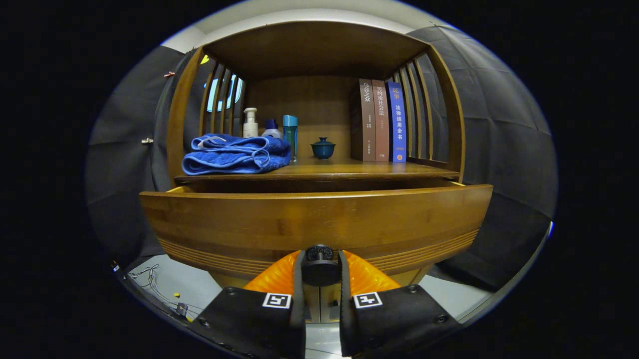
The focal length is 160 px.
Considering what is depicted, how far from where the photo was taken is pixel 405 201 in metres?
0.152

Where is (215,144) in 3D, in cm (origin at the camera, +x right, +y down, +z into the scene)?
(-18.8, -8.4, 23.1)

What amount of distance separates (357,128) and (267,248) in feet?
1.304

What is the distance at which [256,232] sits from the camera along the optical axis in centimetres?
15.1

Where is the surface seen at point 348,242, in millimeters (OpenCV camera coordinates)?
(26, 66, 159)

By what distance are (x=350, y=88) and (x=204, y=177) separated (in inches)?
21.74

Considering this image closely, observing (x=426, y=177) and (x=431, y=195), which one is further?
(x=426, y=177)

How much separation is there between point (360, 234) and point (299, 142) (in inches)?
17.65

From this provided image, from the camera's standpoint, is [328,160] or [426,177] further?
[328,160]

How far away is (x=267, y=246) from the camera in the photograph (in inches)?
6.13

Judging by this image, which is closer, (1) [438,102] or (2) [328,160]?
(2) [328,160]

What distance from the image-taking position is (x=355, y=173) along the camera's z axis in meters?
0.214

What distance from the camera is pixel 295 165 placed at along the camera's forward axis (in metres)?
0.329

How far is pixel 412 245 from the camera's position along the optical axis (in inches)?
6.65

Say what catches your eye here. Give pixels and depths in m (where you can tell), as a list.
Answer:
- towel (234, 155): 0.218 m
- drawer (314, 220): 0.151 m
- cup (323, 148): 0.429 m
- countertop (349, 170)

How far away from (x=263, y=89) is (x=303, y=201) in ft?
1.845

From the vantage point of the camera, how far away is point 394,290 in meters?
0.063

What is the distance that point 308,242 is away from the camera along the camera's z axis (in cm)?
15.6
